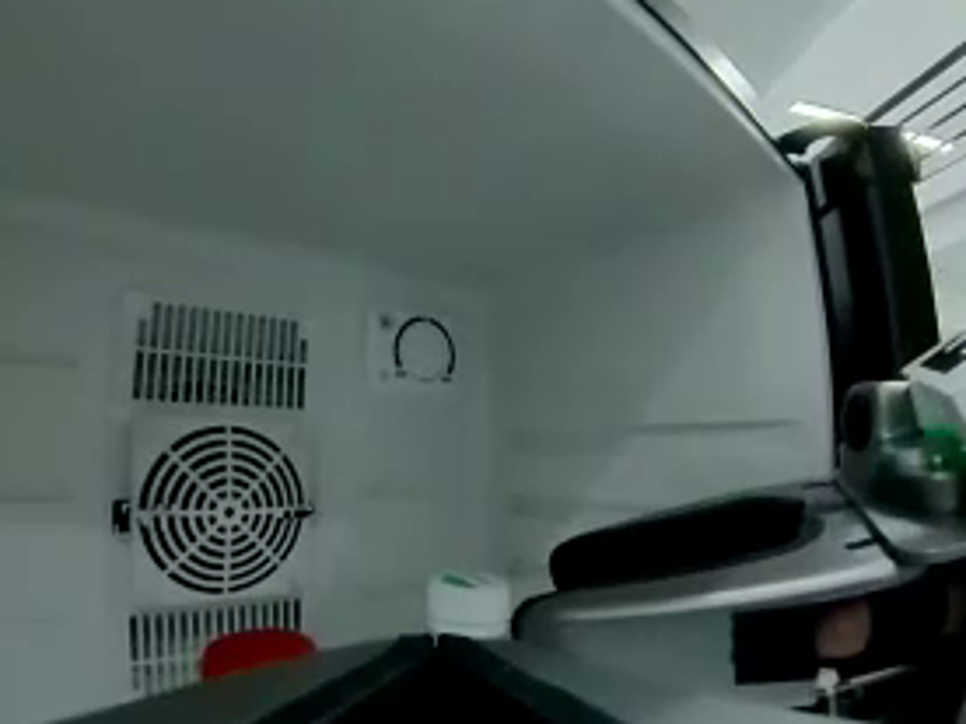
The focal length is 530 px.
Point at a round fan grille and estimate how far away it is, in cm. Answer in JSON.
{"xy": [222, 508], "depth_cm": 22.9}
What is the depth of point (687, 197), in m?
0.211
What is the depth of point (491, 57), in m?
0.136
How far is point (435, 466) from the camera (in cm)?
31.2
